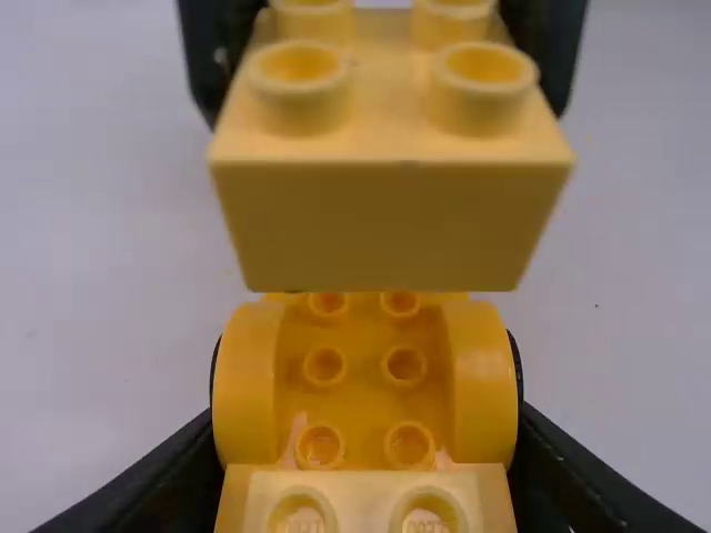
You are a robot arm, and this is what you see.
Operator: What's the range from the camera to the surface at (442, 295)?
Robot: 0.096 m.
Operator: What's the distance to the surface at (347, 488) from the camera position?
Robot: It's about 0.071 m away.
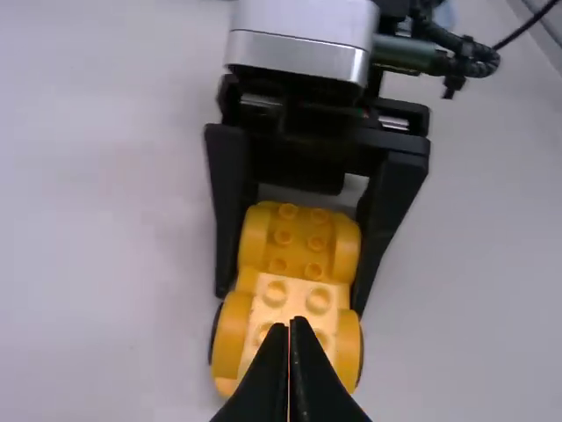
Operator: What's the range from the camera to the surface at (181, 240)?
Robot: 0.188 m.
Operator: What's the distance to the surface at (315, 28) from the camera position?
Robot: It's about 0.092 m away.
